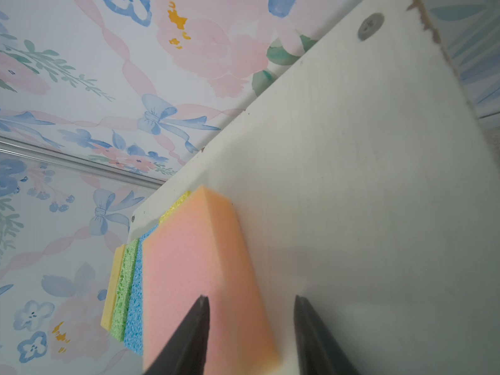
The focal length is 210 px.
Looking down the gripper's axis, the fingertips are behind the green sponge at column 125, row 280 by 14.7 centimeters.
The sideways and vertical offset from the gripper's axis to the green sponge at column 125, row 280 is 16.9 centimeters left and 14.9 centimeters down.
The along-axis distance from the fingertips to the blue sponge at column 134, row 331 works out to 8.1 centimeters.
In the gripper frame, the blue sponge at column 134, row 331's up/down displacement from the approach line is 14.8 centimeters down.
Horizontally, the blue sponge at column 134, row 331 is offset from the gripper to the left.
